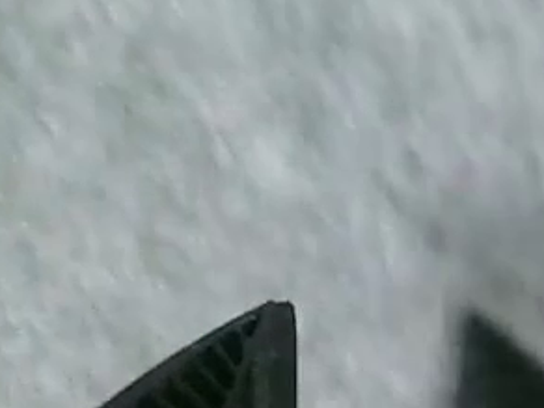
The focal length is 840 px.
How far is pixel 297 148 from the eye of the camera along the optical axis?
180 millimetres

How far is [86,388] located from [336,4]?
0.338 ft

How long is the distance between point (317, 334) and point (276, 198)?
34mm

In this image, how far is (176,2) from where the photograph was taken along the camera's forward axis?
0.560 feet

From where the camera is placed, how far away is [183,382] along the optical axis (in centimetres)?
11.3

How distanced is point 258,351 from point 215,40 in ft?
0.252

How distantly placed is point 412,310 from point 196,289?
5.0 cm

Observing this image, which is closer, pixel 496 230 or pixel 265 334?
pixel 265 334

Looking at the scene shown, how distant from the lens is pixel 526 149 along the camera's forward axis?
0.181 m

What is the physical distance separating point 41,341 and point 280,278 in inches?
2.15

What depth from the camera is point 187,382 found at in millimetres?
113

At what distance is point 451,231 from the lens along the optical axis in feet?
0.612

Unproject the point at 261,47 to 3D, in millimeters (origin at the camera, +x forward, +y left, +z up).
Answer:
(174, 2, 32)

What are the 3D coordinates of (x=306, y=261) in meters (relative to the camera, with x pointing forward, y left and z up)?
(0.188, -0.008, -0.013)

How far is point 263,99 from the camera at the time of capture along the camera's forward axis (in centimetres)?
17.7

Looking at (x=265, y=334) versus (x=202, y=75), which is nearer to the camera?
(x=265, y=334)

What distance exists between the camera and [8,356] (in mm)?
194

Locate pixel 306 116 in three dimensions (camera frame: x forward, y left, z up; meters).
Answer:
(0.178, -0.007, 0.019)

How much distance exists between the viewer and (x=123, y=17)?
172 millimetres

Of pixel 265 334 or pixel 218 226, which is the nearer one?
pixel 265 334
